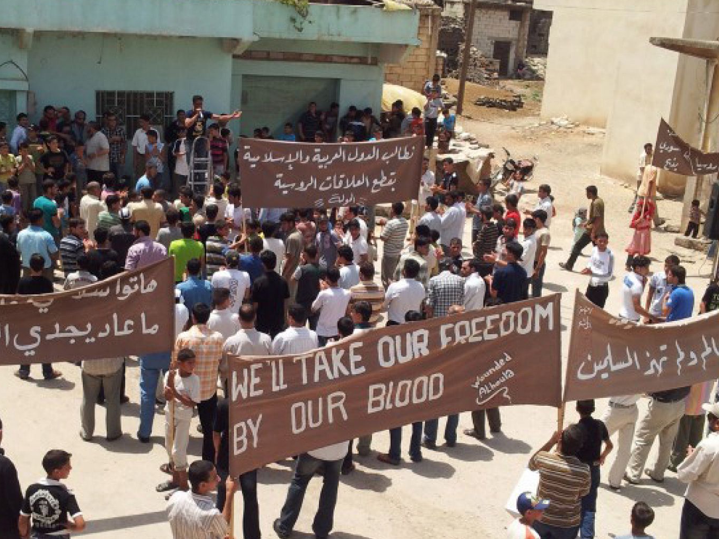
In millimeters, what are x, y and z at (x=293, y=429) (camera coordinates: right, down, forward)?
(-460, 1118, 7151)

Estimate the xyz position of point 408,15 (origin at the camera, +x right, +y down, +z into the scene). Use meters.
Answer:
(0.98, -5.06, 20.54)

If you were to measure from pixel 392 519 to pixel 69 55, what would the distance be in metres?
11.8

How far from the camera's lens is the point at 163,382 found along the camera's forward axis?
10789 millimetres

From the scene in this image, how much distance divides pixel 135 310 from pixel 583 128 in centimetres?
2533

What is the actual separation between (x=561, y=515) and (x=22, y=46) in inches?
509

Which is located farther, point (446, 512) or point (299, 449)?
point (446, 512)

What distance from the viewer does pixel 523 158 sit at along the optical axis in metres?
26.6

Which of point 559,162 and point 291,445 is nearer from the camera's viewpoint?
point 291,445

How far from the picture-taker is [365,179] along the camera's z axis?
40.5 feet

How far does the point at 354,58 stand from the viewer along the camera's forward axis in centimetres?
2093

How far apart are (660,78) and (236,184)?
11.6 meters

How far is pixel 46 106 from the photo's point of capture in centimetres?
1703

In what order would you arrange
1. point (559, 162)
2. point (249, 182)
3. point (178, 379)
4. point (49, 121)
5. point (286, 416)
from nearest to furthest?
1. point (286, 416)
2. point (178, 379)
3. point (249, 182)
4. point (49, 121)
5. point (559, 162)

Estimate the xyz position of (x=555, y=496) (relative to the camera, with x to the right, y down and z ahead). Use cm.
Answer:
(137, 158, 717)

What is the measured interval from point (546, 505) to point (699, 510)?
1.64 metres

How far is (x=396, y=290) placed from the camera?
10431 mm

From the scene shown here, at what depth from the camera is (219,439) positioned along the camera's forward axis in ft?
26.2

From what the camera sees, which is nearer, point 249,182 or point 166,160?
point 249,182

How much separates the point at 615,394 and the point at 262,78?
45.7ft

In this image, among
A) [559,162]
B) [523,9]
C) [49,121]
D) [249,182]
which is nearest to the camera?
[249,182]

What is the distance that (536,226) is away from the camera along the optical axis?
13.6 metres

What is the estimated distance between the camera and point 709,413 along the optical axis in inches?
307
